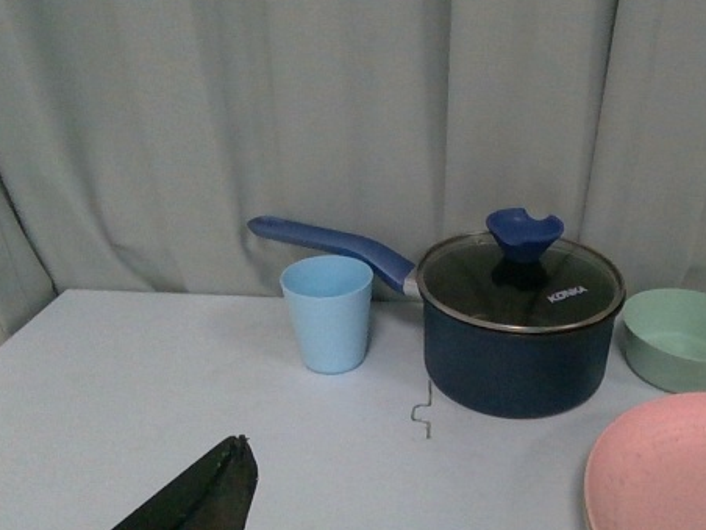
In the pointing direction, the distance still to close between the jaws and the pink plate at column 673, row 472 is 24.2 cm.
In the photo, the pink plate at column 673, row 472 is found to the right of the gripper.
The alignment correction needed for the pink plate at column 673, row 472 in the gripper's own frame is 15.6 cm to the right and 24.6 cm down.
